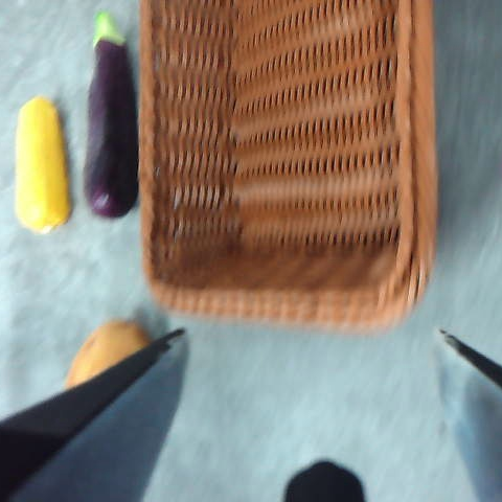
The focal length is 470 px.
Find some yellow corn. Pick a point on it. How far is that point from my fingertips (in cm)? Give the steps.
Where the fingertips would meet: pixel (318, 340), depth ≈ 13.4 cm
Yellow corn: pixel (42, 187), depth ≈ 45.0 cm
Ahead = object depth − fingertip depth = 45.0 − 13.4 = 31.6 cm
Right of the fingertips ≈ -26.2 cm
Down from the fingertips ≈ -8.5 cm
Total distance = √(ahead² + right² + down²) = √(31.6² + (-26.2)² + (-8.5)²) = 41.9 cm
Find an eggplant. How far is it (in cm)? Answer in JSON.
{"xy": [112, 162], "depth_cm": 38.2}
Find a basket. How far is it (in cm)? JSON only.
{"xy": [288, 173], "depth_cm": 29.8}
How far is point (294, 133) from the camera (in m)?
0.295
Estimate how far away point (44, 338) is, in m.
0.491
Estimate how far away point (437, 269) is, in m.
0.253
